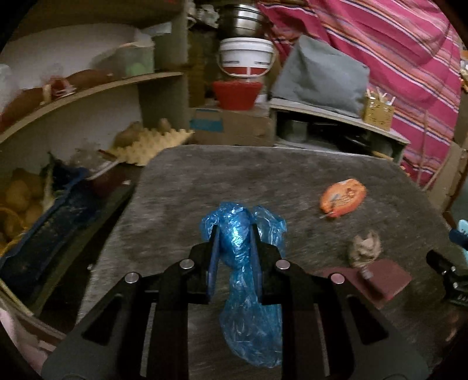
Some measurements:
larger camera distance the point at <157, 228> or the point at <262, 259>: The point at <157, 228>
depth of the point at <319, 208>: 280 mm
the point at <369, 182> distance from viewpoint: 343 mm
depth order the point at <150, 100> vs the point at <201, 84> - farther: The point at <201, 84>
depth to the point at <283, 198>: 300 mm
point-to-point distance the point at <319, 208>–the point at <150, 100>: 800 mm
